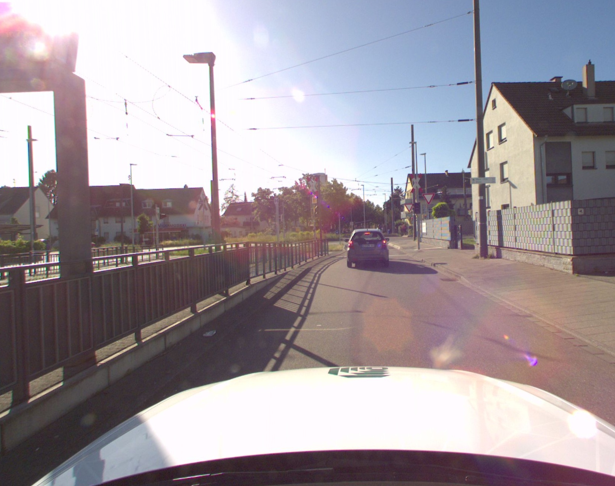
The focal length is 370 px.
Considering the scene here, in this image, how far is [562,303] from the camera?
6.27 m

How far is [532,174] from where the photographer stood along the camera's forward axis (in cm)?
2050

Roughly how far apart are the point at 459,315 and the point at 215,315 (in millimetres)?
4140

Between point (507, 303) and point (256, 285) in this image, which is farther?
point (256, 285)

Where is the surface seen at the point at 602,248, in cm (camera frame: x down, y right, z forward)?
(16, 774, 865)

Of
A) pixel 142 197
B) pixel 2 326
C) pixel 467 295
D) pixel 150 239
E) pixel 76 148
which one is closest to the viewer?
pixel 2 326

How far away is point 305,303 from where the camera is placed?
25.3 feet

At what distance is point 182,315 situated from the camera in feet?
18.4

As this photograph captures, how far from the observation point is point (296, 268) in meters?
14.1

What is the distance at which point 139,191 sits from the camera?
75.6m

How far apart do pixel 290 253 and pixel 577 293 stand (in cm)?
935

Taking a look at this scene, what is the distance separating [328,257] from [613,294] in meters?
13.8

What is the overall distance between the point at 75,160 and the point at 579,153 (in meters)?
25.0

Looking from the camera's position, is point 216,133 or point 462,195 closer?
point 216,133

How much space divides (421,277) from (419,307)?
4.23 metres

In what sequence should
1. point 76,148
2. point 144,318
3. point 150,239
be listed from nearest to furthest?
1. point 76,148
2. point 144,318
3. point 150,239

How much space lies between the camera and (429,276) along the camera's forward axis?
36.5ft

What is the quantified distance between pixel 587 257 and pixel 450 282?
3528mm

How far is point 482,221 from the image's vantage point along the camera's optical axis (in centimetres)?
1394

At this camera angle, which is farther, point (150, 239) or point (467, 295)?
point (150, 239)

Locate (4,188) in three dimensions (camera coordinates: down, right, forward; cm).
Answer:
(-1050, -5742, 7819)

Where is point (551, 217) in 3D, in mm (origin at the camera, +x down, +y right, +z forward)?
(-701, 7018, 9646)

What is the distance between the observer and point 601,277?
786cm
